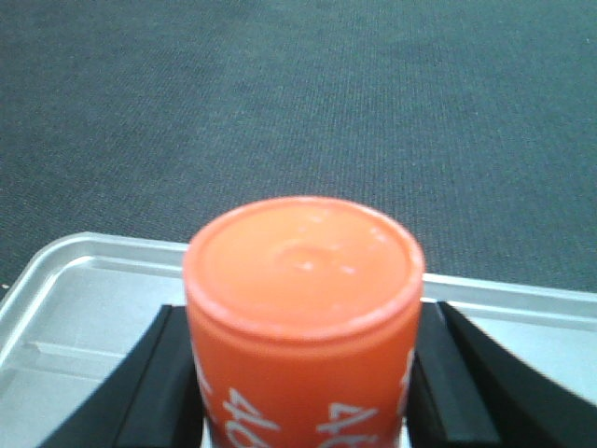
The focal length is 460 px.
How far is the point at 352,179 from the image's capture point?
0.23m

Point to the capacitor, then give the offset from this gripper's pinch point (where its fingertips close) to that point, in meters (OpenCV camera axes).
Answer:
(303, 281), offset (0.001, -0.018, -0.043)

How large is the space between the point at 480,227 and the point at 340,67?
15.8cm

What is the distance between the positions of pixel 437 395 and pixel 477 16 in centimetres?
38.5

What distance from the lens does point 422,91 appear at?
0.980 ft

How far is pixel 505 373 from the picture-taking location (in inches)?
3.25

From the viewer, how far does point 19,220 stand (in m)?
0.20

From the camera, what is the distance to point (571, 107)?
29.2 cm

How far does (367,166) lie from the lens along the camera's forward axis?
0.24m

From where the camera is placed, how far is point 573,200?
0.23 metres

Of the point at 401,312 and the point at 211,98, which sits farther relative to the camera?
the point at 211,98

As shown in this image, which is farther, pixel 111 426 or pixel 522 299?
pixel 522 299

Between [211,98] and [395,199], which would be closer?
[395,199]

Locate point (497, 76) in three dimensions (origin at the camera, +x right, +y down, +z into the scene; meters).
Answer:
(0.135, -0.089, 0.319)

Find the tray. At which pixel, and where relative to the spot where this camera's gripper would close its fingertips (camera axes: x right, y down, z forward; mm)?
[85,299], offset (-79, 4, 52)

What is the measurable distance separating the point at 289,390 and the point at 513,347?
0.12 m

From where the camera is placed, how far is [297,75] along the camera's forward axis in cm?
30.8

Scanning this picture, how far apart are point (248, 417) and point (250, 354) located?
14 millimetres

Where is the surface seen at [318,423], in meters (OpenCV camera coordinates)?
(0.003, 0.035, 0.076)
